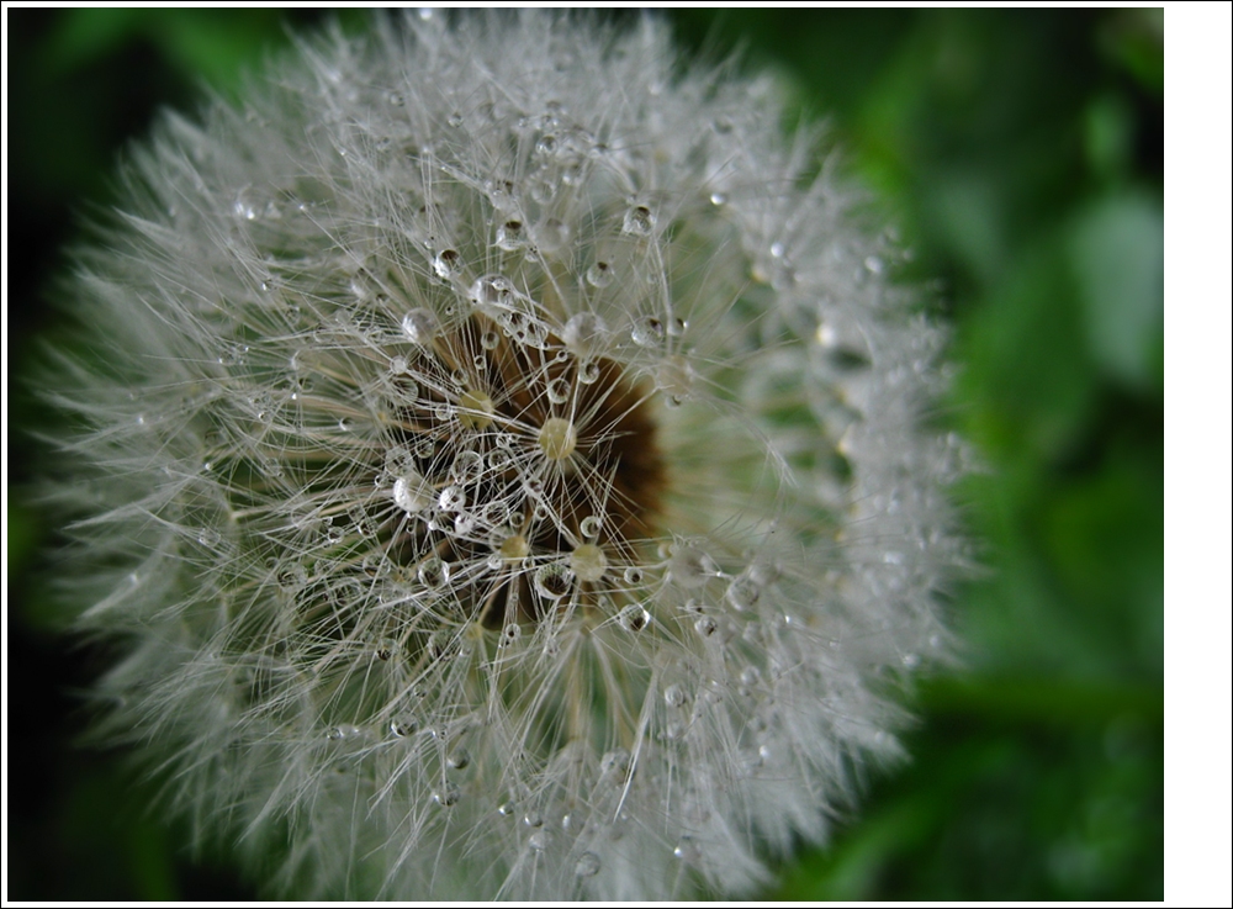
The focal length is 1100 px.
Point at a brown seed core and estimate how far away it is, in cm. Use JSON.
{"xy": [529, 463], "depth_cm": 5.0}
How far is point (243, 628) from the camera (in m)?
0.051
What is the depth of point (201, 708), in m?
0.052
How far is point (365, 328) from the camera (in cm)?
5.0
